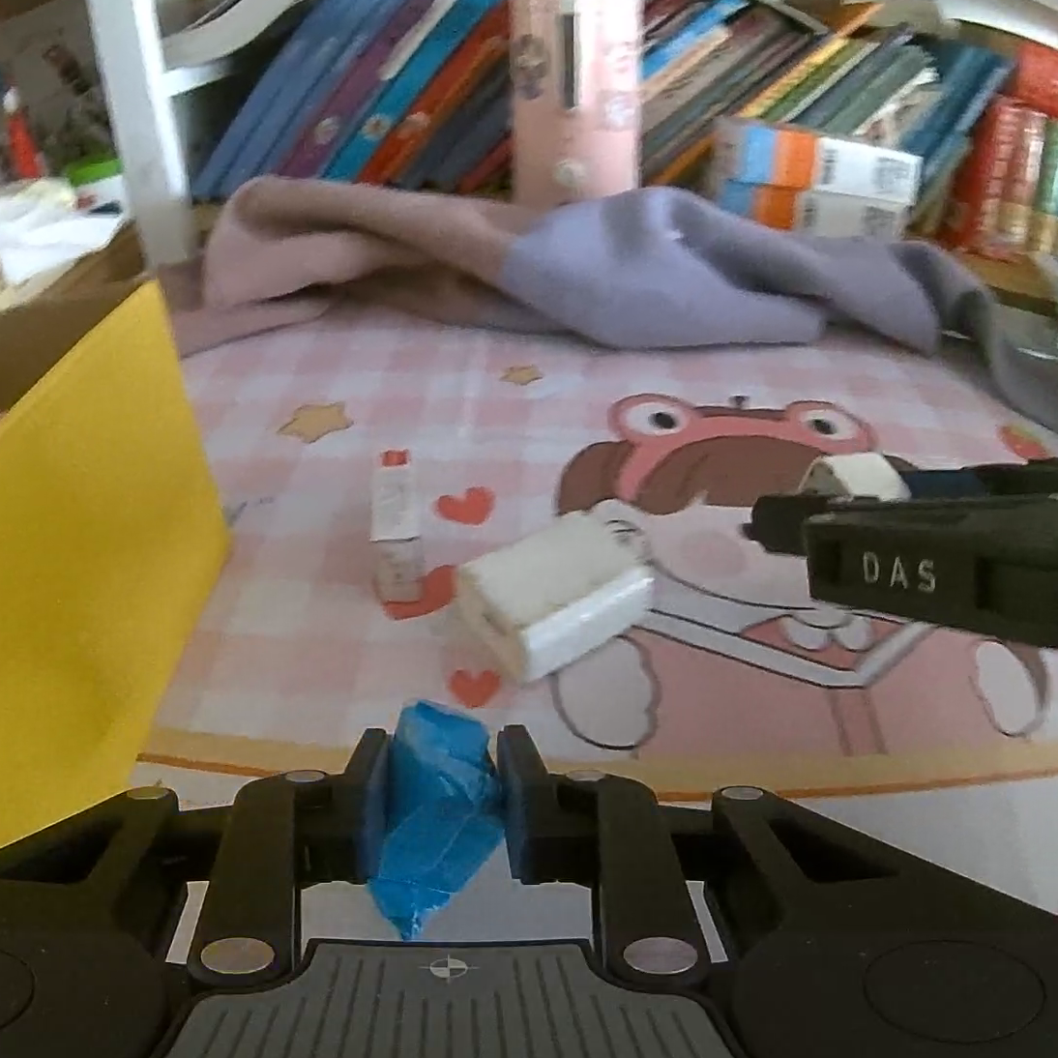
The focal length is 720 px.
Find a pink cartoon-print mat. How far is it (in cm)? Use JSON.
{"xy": [644, 405], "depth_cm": 34.4}
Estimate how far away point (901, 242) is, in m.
0.387
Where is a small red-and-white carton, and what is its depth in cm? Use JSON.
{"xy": [397, 521], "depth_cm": 24.7}
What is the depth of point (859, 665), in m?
0.227
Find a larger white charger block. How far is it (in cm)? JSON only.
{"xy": [550, 599], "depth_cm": 22.3}
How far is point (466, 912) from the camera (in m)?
0.179
